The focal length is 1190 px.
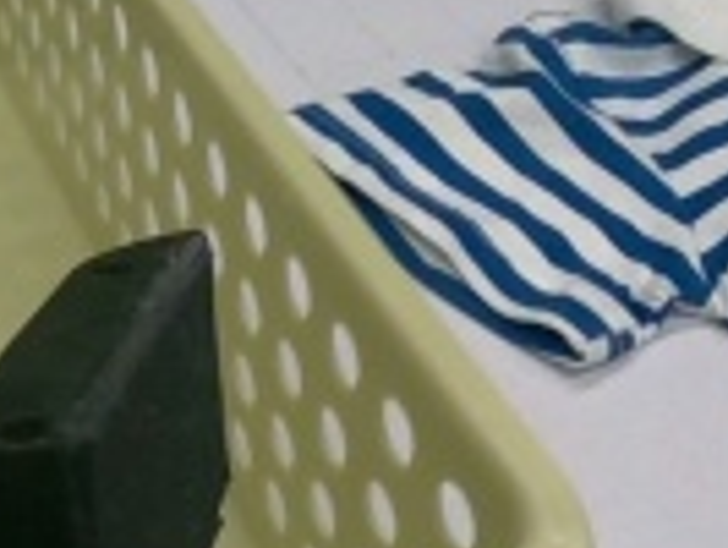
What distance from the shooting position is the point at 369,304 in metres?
0.150

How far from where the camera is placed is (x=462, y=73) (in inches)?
13.81

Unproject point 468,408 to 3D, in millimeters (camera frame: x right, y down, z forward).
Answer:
(12, 15, 134)

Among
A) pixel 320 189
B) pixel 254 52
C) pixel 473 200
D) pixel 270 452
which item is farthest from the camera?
pixel 254 52

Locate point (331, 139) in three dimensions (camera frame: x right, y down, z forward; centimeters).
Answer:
(-0.8, -3.4, 31.7)

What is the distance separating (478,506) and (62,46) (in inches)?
6.41

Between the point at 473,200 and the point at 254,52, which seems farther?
the point at 254,52

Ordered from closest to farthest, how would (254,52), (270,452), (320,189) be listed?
(320,189)
(270,452)
(254,52)

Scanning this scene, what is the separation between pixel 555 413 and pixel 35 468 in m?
0.188

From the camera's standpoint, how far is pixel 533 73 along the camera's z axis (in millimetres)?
341

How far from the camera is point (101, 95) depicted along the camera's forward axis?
24.1 cm

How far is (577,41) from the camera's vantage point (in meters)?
0.350

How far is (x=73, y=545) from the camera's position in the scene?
3.02 inches

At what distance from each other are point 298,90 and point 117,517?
0.884 ft

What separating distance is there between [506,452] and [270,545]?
85mm

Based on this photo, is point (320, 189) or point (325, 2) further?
point (325, 2)

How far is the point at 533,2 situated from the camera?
0.394 meters

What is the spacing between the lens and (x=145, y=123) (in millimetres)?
218

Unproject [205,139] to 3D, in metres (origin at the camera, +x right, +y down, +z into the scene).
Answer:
(-0.024, -0.020, 0.192)

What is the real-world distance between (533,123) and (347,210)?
18.3cm

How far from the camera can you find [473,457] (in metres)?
0.133

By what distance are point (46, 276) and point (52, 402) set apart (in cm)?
19.7
